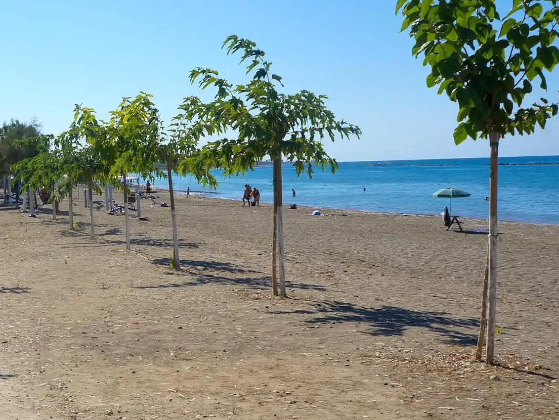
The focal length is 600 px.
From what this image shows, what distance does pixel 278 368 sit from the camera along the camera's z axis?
589 cm

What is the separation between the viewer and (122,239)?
62.5 ft

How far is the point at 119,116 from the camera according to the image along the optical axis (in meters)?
12.7

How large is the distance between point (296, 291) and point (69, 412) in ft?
19.9

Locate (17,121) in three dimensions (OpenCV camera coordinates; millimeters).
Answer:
(-18347, -6162, 42475)

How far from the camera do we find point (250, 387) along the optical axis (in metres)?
5.35

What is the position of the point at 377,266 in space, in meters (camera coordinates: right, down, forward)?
(2.30, 1.34, 14.20)

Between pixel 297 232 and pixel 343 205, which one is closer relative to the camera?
pixel 297 232

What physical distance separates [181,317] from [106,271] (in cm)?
469

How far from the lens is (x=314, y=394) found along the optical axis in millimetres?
5118

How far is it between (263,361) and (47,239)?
14432 mm

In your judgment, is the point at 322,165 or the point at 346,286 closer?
the point at 322,165

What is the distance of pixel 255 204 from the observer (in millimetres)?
40016

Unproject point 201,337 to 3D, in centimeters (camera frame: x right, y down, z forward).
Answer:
(-91, 150, 713)

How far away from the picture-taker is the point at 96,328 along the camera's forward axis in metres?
7.65

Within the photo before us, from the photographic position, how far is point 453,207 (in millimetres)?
43757

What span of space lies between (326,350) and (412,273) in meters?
7.23

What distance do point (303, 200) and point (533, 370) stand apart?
52663 millimetres

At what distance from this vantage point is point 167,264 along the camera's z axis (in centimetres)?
1347

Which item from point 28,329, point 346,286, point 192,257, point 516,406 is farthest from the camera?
point 192,257

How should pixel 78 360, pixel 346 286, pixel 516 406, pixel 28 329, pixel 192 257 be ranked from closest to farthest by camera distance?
pixel 516 406 < pixel 78 360 < pixel 28 329 < pixel 346 286 < pixel 192 257

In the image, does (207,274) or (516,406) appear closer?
(516,406)

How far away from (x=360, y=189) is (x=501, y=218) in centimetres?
4231
